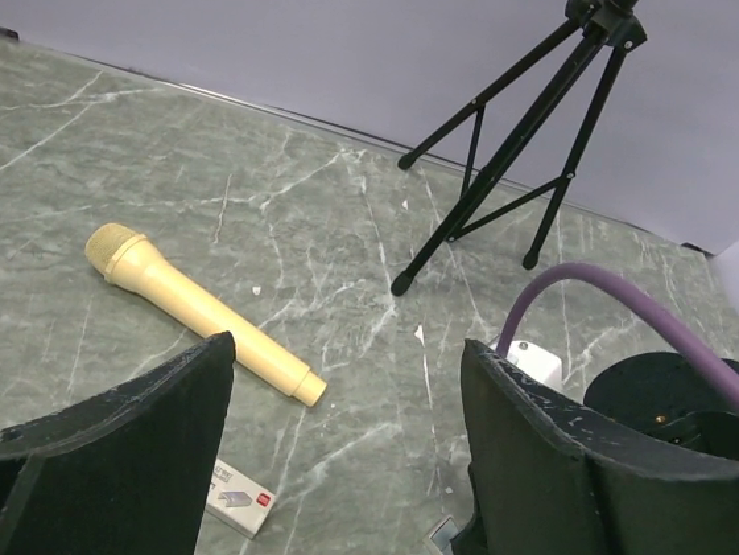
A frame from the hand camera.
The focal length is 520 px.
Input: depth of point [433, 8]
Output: 61.1 cm
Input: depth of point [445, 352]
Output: 55.1 cm
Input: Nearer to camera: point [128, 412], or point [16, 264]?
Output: point [128, 412]
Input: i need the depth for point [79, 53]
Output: 62.3 cm
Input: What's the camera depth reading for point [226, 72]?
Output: 65.6 cm
